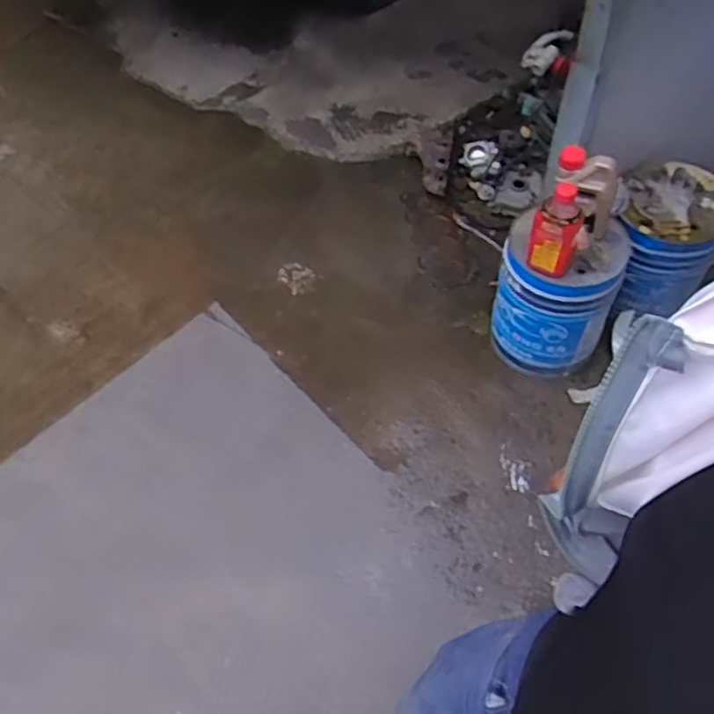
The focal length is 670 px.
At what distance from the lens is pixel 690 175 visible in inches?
64.61

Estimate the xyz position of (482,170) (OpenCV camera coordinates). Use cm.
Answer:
(44.1, -65.7, 235.7)

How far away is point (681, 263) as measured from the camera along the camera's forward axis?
1640mm

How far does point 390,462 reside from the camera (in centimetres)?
165.2

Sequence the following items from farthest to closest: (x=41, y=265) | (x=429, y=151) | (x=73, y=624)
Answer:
(x=429, y=151) → (x=41, y=265) → (x=73, y=624)

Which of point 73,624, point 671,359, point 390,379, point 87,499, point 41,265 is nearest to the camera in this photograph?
point 671,359

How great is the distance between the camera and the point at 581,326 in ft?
5.25

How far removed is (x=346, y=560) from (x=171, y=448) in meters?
0.54

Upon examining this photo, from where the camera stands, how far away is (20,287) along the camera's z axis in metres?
2.10

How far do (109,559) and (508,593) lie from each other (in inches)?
35.45

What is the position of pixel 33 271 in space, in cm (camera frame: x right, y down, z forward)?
(-102.9, -27.3, 213.3)

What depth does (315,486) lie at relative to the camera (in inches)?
64.73

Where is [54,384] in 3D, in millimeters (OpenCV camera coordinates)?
(-942, 86, 2084)

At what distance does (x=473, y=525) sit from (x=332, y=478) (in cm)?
35.2

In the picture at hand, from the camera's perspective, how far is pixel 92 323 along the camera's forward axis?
209.0 cm

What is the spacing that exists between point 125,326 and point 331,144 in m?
1.02

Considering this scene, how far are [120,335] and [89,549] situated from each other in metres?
0.80

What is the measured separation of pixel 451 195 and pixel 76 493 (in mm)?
1515

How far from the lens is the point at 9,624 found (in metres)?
1.46

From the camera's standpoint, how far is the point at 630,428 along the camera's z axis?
12.70 inches

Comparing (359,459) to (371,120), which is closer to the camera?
(359,459)

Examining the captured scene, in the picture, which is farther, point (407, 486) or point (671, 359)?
point (407, 486)

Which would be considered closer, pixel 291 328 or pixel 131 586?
pixel 131 586
